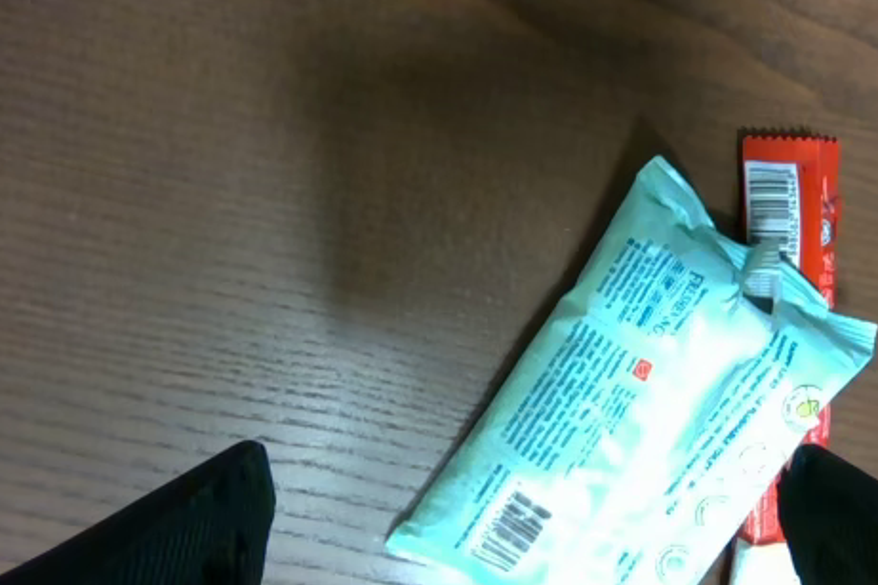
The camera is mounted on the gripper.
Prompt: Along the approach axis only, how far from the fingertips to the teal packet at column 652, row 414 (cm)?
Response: Still 5.8 cm.

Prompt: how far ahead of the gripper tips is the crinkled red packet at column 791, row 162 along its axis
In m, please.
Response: 0.107 m ahead.

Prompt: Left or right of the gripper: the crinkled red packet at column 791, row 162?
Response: Easy: right.

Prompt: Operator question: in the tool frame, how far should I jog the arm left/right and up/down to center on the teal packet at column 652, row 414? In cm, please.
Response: Move the gripper 3.5 cm to the right and 3.6 cm down.

